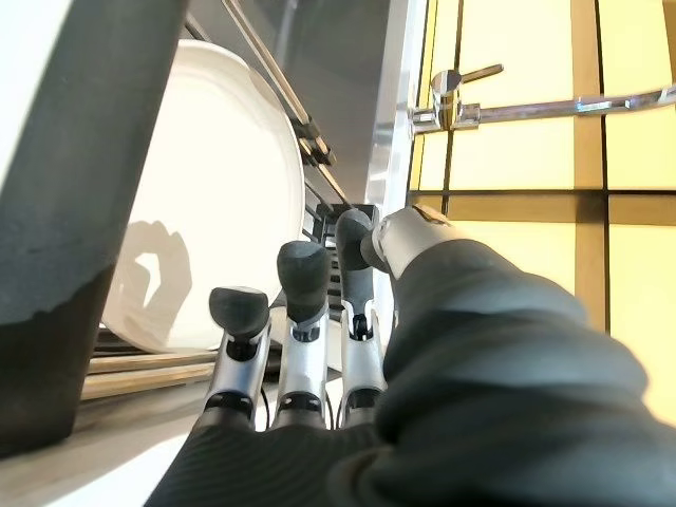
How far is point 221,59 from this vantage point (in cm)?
22.2

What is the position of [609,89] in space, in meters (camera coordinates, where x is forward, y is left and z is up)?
(0.506, -0.429, 0.266)

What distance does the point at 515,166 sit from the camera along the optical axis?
0.51 meters

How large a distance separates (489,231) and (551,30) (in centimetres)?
37.3

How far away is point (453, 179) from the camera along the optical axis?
544 millimetres

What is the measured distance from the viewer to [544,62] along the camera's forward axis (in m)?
0.54

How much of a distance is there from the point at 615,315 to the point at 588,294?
0.136 ft

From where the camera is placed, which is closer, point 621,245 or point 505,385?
point 505,385

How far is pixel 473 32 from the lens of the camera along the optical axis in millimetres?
602

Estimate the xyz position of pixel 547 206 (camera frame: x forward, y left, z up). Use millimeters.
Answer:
(487, -317, 79)

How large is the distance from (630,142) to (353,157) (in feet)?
1.36

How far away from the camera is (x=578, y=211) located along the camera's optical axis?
0.47 metres

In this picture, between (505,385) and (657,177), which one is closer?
(505,385)

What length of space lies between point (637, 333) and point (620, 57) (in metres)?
0.43

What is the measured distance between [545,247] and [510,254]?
46 mm

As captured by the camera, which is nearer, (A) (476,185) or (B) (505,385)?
(B) (505,385)

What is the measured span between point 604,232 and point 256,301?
54.6 cm

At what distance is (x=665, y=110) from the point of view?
0.47 metres

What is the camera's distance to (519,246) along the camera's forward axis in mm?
486

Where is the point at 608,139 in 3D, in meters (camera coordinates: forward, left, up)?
(0.488, -0.411, 0.179)

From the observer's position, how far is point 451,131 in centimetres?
55.8
